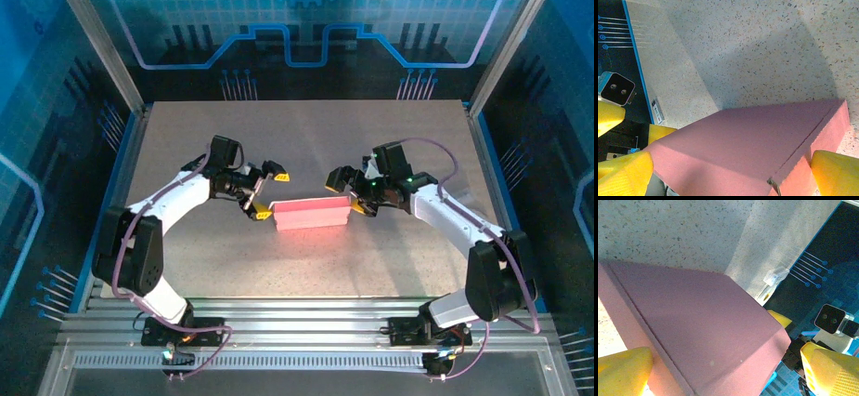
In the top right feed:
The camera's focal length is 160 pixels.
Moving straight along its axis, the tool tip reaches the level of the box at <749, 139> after 0.030 metres.
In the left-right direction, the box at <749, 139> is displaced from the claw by 0.014 metres right.
